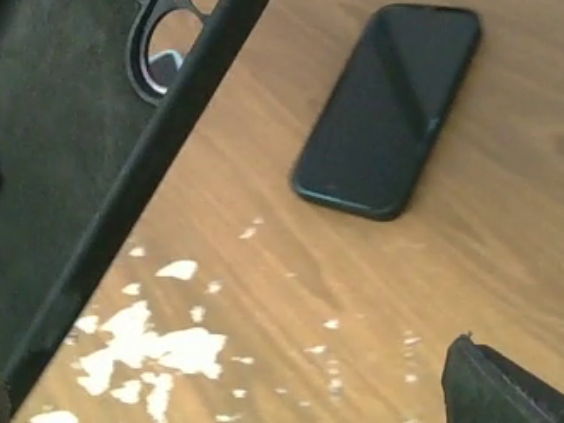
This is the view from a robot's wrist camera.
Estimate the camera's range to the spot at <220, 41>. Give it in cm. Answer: 13
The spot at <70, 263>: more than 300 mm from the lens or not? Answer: No.
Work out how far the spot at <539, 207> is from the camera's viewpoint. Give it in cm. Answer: 35
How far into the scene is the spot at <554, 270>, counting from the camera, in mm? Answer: 336
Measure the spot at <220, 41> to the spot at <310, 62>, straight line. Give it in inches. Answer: 14
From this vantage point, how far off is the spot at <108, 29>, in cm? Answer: 14
